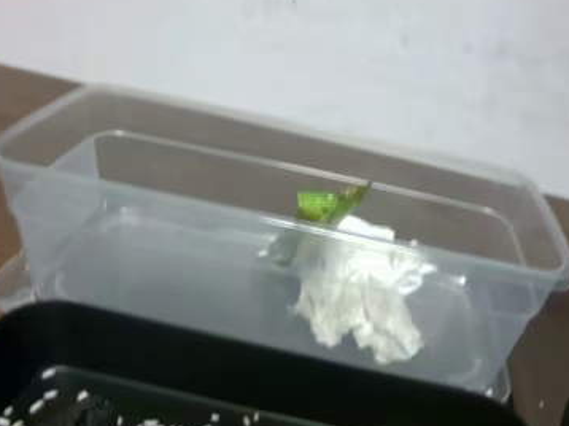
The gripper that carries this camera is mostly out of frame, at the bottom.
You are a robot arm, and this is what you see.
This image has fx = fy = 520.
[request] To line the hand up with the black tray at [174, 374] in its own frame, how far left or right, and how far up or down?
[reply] Left 0.088 metres and down 0.115 metres
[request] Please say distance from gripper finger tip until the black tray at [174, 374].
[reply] Around 0.206 metres
